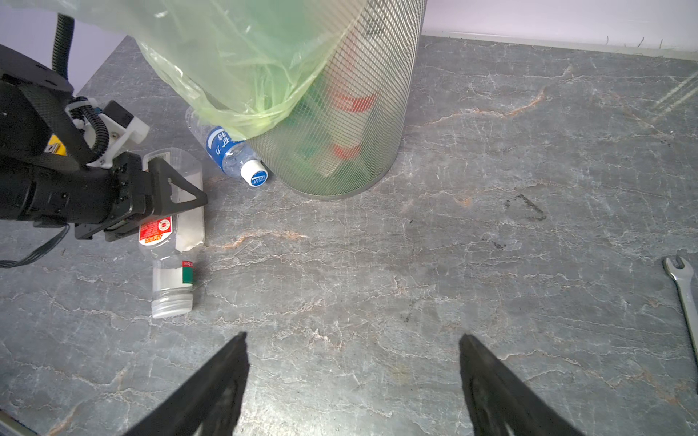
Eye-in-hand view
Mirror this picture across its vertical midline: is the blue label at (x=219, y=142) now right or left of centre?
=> right
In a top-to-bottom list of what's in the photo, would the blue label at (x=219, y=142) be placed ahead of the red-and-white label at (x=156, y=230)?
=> yes
